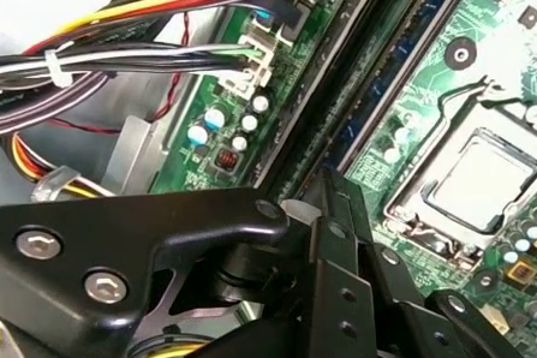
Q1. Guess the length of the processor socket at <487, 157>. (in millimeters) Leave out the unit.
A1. 71

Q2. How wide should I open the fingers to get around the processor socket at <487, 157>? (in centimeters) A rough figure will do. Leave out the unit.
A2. 5

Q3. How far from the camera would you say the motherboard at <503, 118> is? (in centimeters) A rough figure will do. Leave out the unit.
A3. 18

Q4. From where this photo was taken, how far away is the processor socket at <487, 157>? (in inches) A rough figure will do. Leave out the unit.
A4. 8

